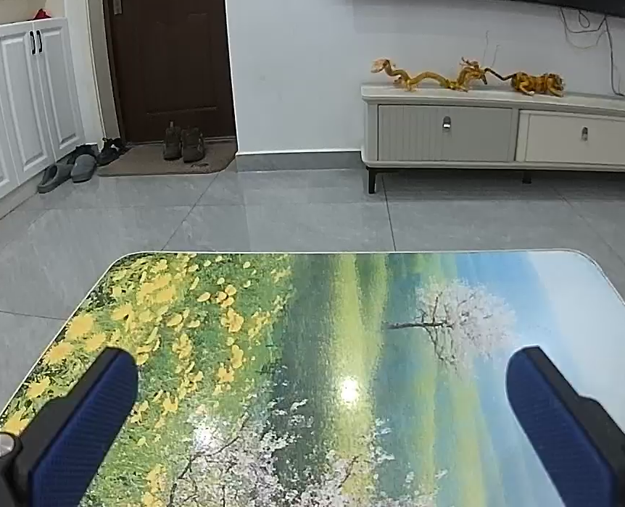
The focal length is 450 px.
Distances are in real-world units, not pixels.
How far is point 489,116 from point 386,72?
0.472 metres

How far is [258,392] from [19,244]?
173.0 centimetres

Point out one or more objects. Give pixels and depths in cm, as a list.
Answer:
- glossy table (350, 392): 33.8 cm

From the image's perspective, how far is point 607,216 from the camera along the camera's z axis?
1.555 m

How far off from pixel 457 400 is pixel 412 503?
0.097 m

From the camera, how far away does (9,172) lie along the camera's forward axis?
184.3cm

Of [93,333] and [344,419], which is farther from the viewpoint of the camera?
[93,333]

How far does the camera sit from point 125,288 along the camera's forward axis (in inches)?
18.68

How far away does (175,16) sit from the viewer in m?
2.323

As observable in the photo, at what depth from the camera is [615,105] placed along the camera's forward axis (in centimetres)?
160.7

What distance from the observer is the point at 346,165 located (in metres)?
2.088

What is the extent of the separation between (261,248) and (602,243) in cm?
122.5

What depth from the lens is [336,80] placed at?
74.23 inches

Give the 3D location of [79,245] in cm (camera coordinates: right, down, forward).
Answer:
(-90.8, -1.9, 157.1)

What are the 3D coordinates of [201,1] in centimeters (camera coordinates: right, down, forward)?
(-66.4, -147.4, 226.5)

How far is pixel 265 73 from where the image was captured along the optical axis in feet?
6.256

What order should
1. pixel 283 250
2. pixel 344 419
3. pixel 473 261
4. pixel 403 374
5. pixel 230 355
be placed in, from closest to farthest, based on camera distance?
pixel 344 419, pixel 403 374, pixel 230 355, pixel 473 261, pixel 283 250

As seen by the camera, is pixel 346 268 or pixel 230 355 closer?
pixel 230 355
